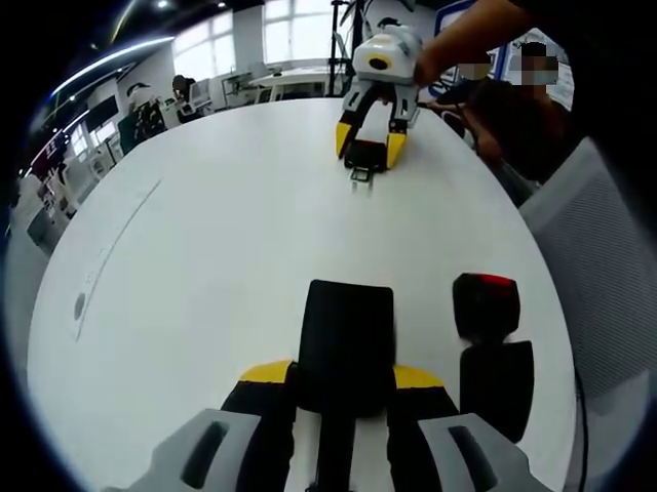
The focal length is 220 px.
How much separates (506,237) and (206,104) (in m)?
4.263

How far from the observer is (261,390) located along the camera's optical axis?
0.246 ft

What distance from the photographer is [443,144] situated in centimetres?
32.2

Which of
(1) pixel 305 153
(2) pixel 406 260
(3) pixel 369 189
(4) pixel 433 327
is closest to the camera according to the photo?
(4) pixel 433 327

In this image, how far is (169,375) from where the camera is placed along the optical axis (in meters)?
0.108

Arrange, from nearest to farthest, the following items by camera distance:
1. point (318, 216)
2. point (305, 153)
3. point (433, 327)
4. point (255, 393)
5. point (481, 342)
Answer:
point (255, 393) < point (481, 342) < point (433, 327) < point (318, 216) < point (305, 153)

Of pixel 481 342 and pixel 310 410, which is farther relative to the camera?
pixel 481 342

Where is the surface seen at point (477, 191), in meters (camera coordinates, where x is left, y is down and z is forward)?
(-0.184, -0.095, 0.236)

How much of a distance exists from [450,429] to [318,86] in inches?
125.78

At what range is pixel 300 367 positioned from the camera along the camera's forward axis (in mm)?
96

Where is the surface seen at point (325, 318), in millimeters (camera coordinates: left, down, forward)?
(7, 28, 107)

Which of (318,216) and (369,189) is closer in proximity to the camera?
(318,216)

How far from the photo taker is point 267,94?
1685mm

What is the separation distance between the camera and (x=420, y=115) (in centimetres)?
43.2

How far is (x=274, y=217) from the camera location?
197mm

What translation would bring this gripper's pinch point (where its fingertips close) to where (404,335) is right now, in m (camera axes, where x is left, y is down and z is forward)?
(-0.040, -0.010, 0.018)

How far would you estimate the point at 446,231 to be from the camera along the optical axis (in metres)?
0.189

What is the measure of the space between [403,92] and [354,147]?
0.108 metres

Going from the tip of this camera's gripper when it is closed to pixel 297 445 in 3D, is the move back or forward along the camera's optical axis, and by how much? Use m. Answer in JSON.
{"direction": "back", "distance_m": 0.023}

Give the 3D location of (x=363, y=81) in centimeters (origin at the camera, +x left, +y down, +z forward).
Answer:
(-3.3, -24.7, 21.9)

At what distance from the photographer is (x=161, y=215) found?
0.687 ft

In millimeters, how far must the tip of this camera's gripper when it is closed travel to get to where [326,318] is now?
33

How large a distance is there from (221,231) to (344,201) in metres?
0.126

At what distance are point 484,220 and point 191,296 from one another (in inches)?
11.69

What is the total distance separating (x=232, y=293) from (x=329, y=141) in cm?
26.4

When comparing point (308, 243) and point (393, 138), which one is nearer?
point (308, 243)

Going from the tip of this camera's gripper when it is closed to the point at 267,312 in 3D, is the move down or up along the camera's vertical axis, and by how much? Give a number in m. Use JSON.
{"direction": "up", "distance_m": 0.024}
